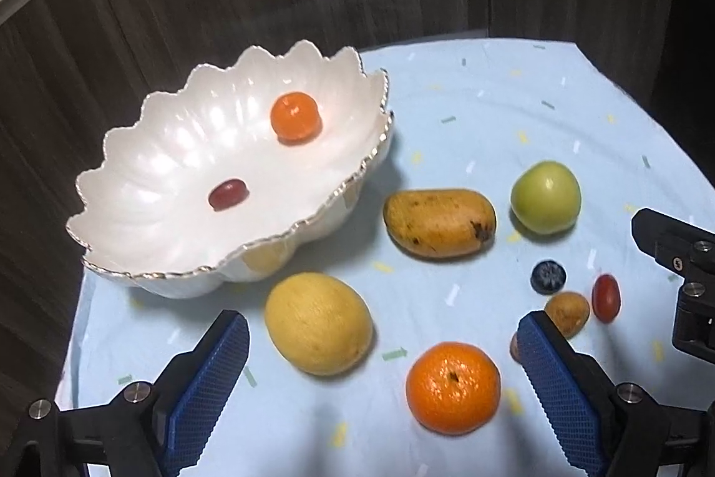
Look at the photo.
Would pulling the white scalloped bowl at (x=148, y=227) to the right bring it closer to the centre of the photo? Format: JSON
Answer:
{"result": "yes"}
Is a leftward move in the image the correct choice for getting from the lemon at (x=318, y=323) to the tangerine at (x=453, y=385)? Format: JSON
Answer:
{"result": "no"}
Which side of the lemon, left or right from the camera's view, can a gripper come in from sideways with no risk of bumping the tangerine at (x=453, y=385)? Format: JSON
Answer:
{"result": "left"}
